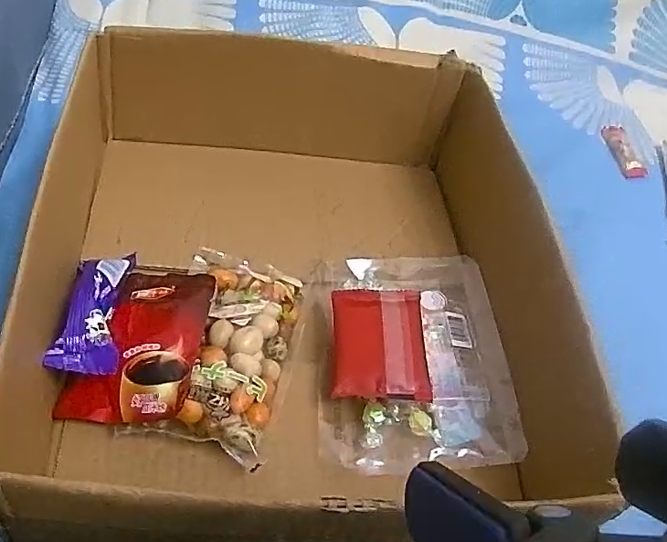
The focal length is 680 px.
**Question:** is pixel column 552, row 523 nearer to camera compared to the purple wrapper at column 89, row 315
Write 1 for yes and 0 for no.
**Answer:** 1

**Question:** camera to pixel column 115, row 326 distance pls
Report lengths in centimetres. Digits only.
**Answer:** 36.6

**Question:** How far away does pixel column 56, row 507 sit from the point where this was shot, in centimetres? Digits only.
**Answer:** 22.4

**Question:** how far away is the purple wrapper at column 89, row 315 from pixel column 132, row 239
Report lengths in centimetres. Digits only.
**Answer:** 10.8

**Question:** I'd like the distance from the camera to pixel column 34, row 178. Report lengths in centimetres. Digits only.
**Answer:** 49.1

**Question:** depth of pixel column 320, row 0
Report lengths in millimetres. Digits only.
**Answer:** 644

